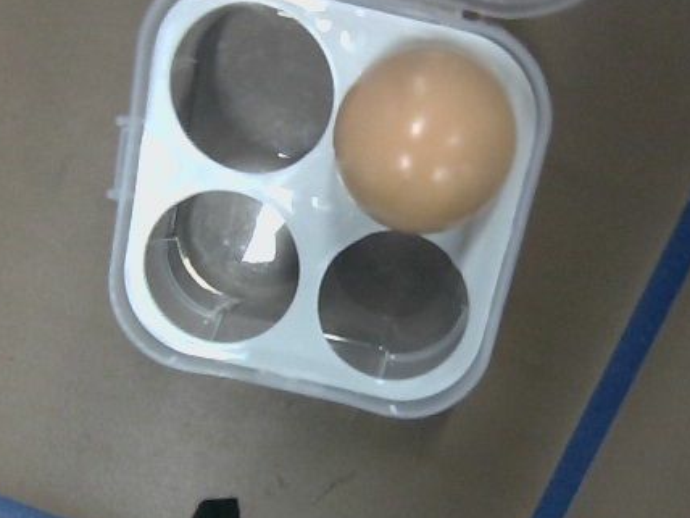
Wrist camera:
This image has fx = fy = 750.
Need depth of the surface at (511, 309) from the camera. I need it in mm. Format: JSON
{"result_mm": 227}
Give the depth of the small white four-hole tray at (137, 212) relative to the camera. I need it in mm. Format: JSON
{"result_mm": 199}
Compare the depth of the surface at (328, 142) and the brown egg at (424, 134); which is closer to the camera? Format: JSON
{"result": "brown egg at (424, 134)"}
The surface at (378, 384) — depth, in mm? Format: JSON
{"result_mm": 207}
